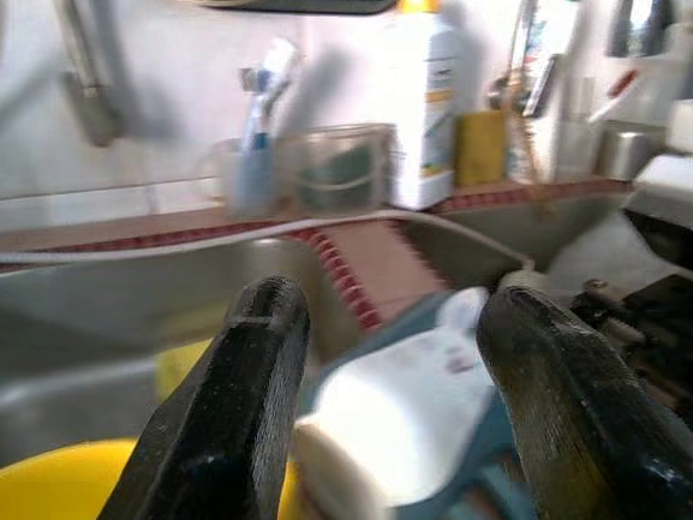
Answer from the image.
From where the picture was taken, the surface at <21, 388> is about 50.5 centimeters away.
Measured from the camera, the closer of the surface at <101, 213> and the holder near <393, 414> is the holder near <393, 414>.
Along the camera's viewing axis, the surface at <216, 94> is 54.1 centimeters out.
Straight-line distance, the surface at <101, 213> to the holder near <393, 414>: 48.9 centimeters.
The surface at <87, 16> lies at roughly 47.6 centimeters from the camera.
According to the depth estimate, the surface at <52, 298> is 49.6 centimeters from the camera.
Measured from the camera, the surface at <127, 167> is 54.7 centimeters away.
